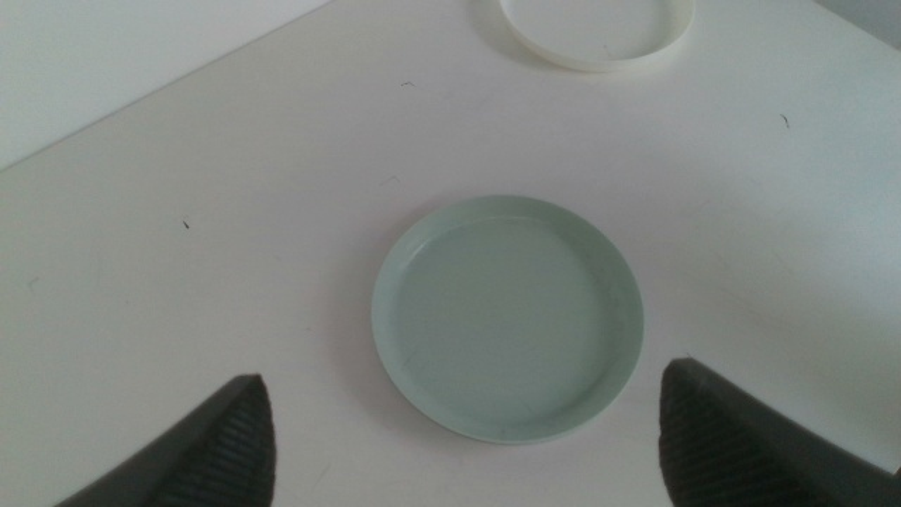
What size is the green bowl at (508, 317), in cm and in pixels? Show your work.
Actual size ≈ 19.4 cm
Edge pixels: (372, 319), (642, 319)
Size in pixels = 642 − 372 = 270 px
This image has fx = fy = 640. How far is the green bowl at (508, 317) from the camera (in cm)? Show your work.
Depth = focal length × actual size / size in pixels = 640 × 19.4 / 270 = 46.0 cm
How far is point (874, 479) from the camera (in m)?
0.076
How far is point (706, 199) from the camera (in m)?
0.529
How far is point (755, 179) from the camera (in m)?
0.541
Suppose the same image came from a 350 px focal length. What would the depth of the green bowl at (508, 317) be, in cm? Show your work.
Depth = focal length × actual size / size in pixels = 350 × 19.4 / 270 = 25.1 cm
